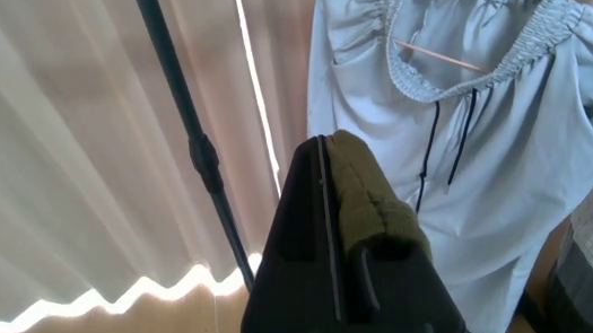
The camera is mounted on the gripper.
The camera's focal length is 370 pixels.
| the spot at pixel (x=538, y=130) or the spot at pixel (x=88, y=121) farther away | The spot at pixel (x=88, y=121). |
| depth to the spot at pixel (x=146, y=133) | 27.5 inches. |
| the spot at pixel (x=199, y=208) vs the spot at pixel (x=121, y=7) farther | The spot at pixel (x=199, y=208). |
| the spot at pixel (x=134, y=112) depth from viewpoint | 26.1 inches. |
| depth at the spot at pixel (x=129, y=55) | 23.3 inches. |
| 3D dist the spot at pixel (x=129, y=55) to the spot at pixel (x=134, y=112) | 4.3 inches. |
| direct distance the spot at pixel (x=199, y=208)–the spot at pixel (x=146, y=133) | 10.1 inches. |
